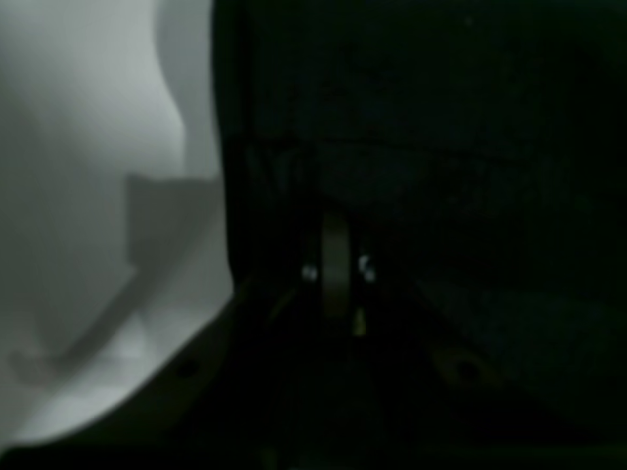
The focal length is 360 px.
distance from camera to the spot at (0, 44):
11 centimetres
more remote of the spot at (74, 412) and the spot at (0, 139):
The spot at (74, 412)
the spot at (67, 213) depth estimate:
12 centimetres
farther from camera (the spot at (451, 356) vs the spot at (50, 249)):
The spot at (50, 249)
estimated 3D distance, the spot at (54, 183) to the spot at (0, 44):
4 centimetres
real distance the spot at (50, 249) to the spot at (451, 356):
14 centimetres
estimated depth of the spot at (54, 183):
12 centimetres
